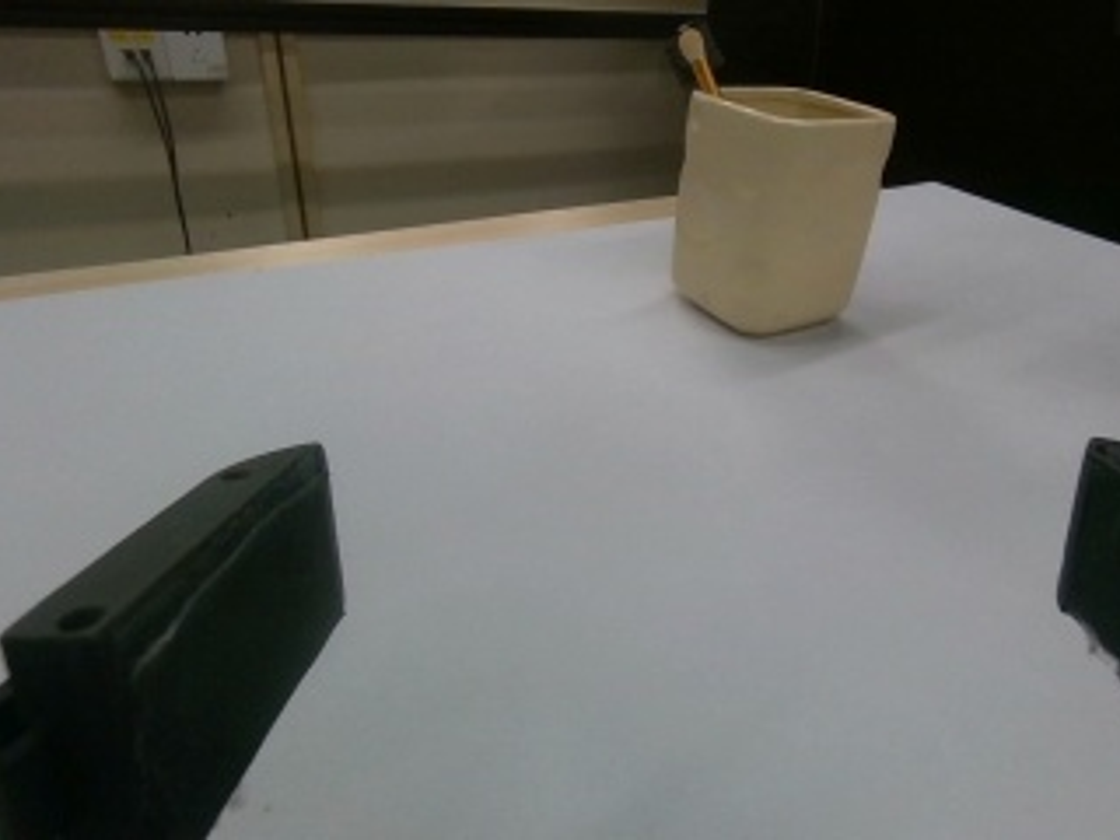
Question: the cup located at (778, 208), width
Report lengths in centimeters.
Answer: My estimate is 10 cm.

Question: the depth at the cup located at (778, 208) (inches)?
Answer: About 14 in from the camera.

